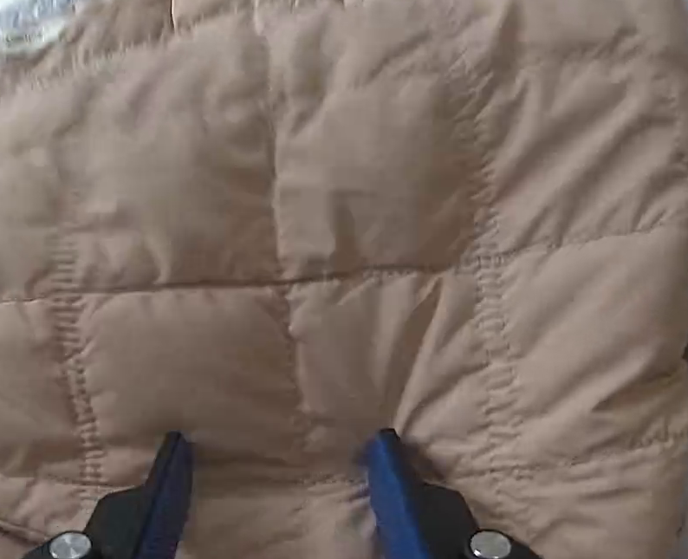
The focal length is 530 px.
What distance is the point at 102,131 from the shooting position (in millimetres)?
151

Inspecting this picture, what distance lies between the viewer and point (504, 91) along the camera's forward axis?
12.7 centimetres

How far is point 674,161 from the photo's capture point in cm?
11.0

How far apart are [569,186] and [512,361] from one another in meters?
0.043

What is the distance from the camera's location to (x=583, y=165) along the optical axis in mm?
114

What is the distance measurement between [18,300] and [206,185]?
0.063 meters

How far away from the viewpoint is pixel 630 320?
10.0 centimetres

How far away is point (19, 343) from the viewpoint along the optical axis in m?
0.126

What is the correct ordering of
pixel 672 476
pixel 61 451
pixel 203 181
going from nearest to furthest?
pixel 672 476 < pixel 61 451 < pixel 203 181

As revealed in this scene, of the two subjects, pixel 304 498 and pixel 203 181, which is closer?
pixel 304 498

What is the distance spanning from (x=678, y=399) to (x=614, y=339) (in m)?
0.020

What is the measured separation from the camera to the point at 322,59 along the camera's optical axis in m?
0.145

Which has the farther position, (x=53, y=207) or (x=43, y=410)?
(x=53, y=207)

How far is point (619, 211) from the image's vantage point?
0.356 ft

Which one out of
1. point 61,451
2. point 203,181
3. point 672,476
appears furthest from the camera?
point 203,181

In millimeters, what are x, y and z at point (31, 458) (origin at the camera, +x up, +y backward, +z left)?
(-44, -111, 78)

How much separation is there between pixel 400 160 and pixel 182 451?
0.273 ft

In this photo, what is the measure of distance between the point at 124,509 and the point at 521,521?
7.4 centimetres

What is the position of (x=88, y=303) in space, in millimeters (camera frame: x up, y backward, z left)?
(-6, -127, 66)

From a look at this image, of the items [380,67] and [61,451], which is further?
[380,67]

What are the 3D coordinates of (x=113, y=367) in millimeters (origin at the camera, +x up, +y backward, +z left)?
(-21, -119, 55)

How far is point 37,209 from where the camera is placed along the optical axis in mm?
141

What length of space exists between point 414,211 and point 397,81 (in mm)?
39
